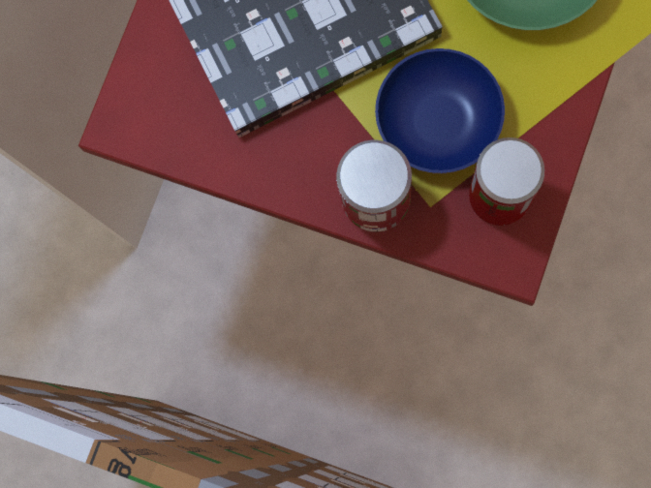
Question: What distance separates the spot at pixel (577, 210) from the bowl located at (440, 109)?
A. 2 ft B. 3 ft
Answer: B.

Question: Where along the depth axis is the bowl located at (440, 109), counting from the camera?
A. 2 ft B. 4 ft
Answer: B.

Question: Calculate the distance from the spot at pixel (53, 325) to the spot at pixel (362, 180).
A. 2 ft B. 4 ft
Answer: B.

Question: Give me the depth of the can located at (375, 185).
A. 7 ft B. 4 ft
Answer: B.

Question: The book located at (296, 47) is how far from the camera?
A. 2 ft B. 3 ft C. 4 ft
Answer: C.

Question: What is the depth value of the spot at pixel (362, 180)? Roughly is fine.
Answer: 4 ft

